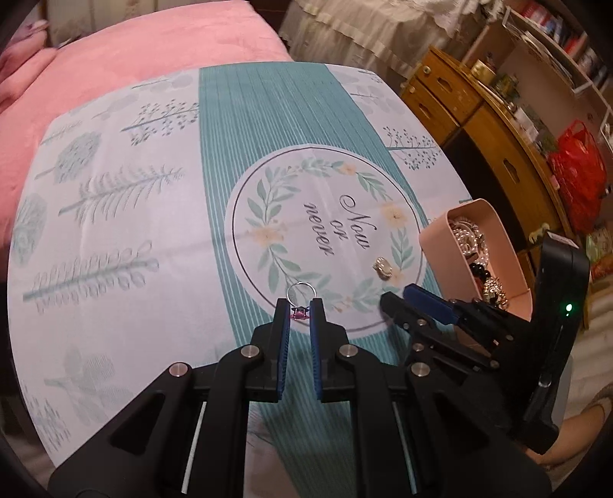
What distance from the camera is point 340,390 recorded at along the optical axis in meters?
0.07

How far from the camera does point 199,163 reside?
0.21 m

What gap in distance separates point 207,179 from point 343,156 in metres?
0.15

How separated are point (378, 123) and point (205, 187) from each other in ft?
0.87

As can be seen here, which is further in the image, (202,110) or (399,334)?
(202,110)

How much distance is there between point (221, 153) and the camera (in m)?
0.22

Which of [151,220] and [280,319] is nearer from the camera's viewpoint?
[280,319]

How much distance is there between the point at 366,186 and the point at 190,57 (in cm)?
71.2

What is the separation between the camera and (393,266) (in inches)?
8.53

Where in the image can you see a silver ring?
(301, 294)

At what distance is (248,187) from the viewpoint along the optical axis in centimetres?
21.5

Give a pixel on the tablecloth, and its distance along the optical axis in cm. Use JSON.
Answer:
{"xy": [153, 192], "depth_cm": 19.1}

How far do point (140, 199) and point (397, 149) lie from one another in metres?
0.32

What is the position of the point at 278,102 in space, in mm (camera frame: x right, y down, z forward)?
(-29, -188, 279)

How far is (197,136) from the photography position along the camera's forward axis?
0.747 feet

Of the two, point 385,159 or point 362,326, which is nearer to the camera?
point 362,326

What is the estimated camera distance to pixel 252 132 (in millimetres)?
245

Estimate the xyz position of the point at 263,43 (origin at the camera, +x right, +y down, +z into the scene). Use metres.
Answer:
(-0.130, -0.708, 0.612)

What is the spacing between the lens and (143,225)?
0.580 feet
